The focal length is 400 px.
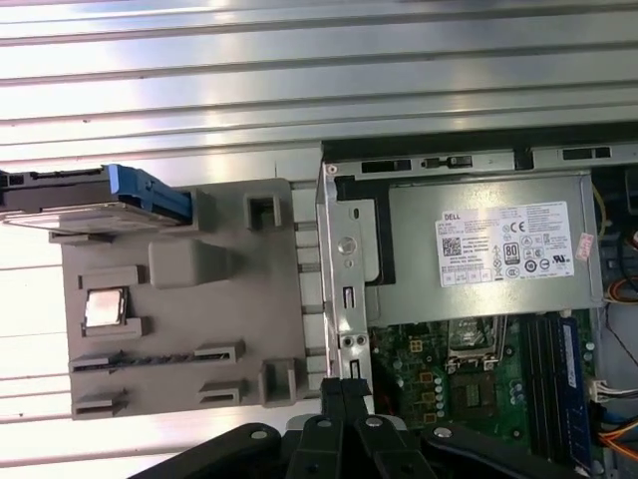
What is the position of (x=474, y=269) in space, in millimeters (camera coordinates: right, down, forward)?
(88, 14, 221)

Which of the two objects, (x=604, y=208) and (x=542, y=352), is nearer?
(x=604, y=208)

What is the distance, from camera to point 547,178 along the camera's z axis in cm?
22.3

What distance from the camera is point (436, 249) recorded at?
0.221 metres

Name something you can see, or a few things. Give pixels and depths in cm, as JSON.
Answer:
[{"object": "disk", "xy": [91, 200], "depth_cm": 22.1}]

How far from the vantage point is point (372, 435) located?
109mm

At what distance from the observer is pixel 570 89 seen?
1.285 feet

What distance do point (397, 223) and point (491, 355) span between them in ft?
0.682

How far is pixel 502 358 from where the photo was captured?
14.20 inches

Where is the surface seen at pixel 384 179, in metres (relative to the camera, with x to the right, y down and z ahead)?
(0.036, -0.036, 0.212)

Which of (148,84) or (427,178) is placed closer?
(427,178)

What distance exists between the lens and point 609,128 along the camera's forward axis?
0.213 meters

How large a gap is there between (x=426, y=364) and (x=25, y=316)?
378 mm

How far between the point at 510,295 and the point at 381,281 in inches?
2.96

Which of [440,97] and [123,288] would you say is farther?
[440,97]

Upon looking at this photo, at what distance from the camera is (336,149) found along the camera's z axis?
208mm

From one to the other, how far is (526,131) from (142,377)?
14.30 inches

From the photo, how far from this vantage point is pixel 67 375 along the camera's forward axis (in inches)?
14.51
